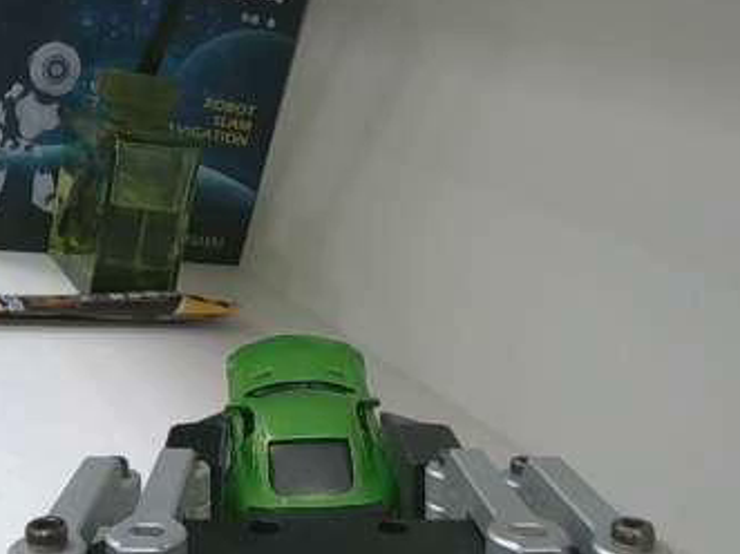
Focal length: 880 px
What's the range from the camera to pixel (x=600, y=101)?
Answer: 359 millimeters.
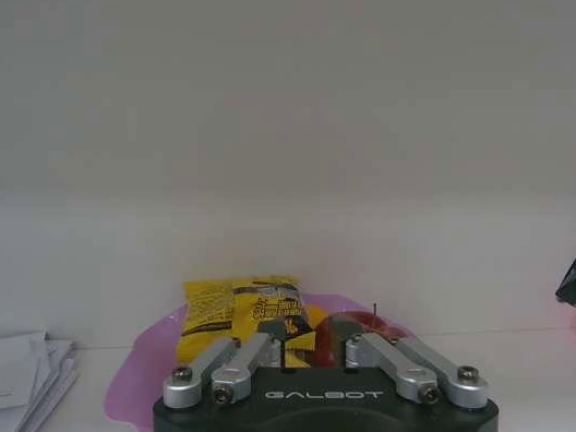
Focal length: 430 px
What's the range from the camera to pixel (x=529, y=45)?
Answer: 413 millimeters.
